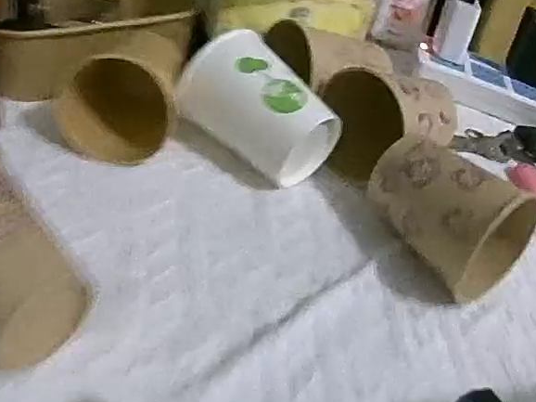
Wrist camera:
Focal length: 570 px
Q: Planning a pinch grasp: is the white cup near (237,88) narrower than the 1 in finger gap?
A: Nope.
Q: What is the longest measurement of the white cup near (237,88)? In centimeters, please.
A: 10.5 cm.
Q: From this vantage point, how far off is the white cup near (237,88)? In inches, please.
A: 12.8 in.
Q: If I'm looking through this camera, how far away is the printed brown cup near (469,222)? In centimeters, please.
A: 26.5 cm.
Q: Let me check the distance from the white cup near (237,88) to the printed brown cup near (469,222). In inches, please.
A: 5.9 in.
